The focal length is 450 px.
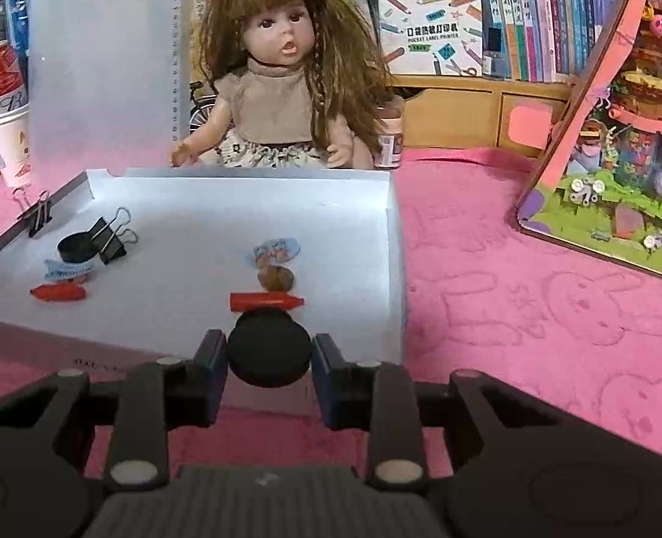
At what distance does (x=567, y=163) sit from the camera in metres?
0.316

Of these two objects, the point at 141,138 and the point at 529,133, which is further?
the point at 141,138

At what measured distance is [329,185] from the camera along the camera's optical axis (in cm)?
38.4

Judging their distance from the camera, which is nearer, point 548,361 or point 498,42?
point 548,361

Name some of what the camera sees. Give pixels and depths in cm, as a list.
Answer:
- pink toy house [639, 132]: 28.0 cm
- flat black disc [269, 357]: 14.2 cm

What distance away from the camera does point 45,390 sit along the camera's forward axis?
7.4 centimetres

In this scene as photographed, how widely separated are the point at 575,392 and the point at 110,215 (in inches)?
15.48

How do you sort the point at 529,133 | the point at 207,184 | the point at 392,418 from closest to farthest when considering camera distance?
the point at 392,418 < the point at 529,133 < the point at 207,184

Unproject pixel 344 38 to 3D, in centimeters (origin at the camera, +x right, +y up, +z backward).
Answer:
(1.8, 21.6, -38.9)

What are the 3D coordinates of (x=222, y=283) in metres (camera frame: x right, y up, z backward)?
(-0.073, -0.010, -0.302)

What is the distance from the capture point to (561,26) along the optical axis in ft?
1.457

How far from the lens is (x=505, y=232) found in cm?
36.4

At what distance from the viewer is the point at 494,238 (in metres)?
0.357

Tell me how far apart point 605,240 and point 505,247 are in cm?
8.8

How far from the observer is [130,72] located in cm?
42.0

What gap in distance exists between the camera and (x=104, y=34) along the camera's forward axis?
409mm

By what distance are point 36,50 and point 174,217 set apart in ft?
1.017

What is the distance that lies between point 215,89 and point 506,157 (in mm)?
329
